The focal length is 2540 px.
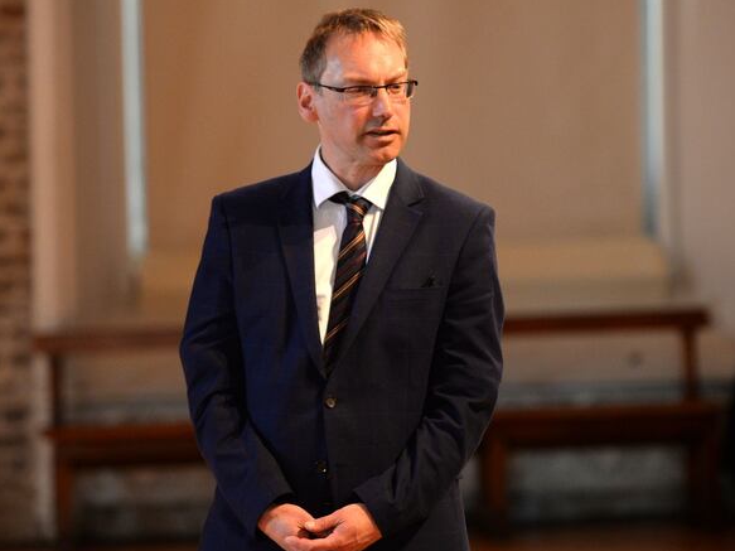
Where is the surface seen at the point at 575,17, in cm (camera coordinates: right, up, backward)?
(89, 111, -1091)

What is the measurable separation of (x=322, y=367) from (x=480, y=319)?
28 centimetres

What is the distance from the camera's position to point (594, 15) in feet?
35.8

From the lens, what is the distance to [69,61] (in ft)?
34.0

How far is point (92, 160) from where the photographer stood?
424 inches

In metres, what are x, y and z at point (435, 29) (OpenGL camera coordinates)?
(0.29, 1.05, -10.84)

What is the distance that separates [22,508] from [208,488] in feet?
2.54

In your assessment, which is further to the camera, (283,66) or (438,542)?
(283,66)

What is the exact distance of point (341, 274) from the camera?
13.5ft

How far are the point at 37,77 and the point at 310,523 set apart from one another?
20.9 ft

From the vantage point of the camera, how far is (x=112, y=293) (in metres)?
10.9

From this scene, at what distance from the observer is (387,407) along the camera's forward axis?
4.05m

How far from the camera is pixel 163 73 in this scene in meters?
10.8

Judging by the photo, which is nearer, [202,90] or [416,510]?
[416,510]

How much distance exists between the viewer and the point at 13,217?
10.2m

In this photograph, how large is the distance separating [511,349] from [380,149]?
6.68m

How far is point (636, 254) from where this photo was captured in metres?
11.0

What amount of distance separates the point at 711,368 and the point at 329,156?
659 centimetres

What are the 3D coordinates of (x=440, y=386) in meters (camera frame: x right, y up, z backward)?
(0.12, -0.18, -4.10)

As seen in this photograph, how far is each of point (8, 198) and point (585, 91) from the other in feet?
8.44
